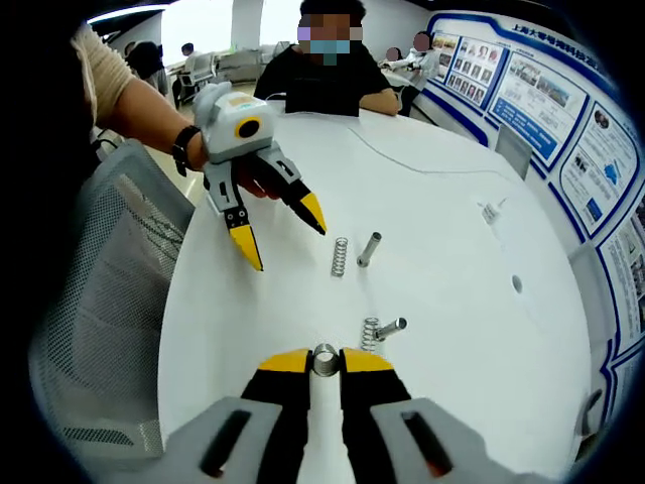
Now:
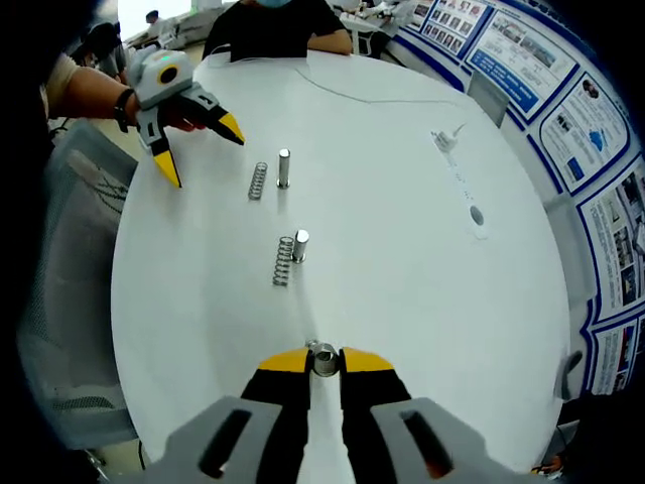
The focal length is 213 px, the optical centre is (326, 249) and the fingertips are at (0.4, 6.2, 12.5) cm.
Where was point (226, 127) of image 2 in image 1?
[307, 210]
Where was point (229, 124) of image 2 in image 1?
[311, 207]
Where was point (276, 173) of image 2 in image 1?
[355, 250]
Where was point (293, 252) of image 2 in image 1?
[378, 333]
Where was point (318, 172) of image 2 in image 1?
[393, 251]
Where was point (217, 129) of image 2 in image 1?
[295, 207]
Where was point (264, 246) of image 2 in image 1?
[349, 326]
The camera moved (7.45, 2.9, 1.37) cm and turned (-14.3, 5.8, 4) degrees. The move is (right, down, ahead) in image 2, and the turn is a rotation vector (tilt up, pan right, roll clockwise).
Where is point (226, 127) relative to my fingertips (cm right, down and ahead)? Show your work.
Match in image 1: (307, 210)
Lens distortion: too large to triangulate
Depth by eye: about 20.5 cm
Right of the camera: about -12.0 cm
Down from the camera: about -14.6 cm
From the fingertips = (right, down, depth) - fingertips = (-12.0, -14.6, 20.5) - (0.4, 6.2, 12.5) = (-12.4, -20.8, 8.0) cm
Would closing now pinch that exact spot? no
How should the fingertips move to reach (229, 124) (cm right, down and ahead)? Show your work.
Match in image 1: (311, 207)
Lens distortion: too large to triangulate
Depth by eye: about 20.6 cm
Right of the camera: about -11.7 cm
Down from the camera: about -15.1 cm
From the fingertips = (right, down, depth) - fingertips = (-11.7, -15.1, 20.6) - (0.4, 6.2, 12.5) = (-12.1, -21.3, 8.1) cm
Would closing now pinch that exact spot? no
